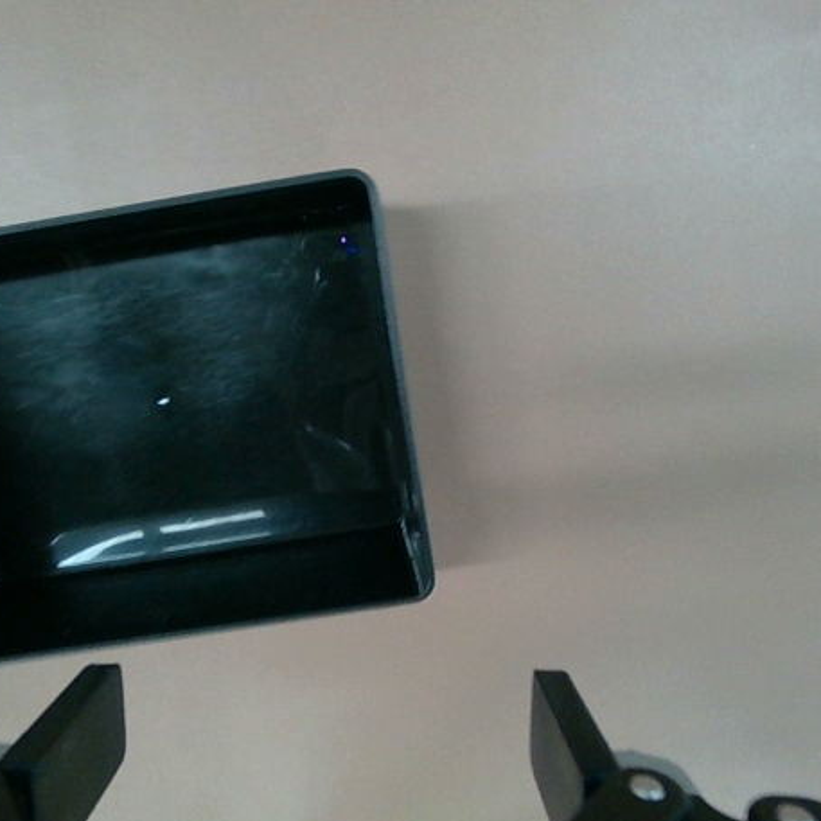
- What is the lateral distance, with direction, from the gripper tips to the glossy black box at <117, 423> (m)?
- left 0.165 metres
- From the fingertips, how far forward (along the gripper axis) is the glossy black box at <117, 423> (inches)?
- 12.4 inches
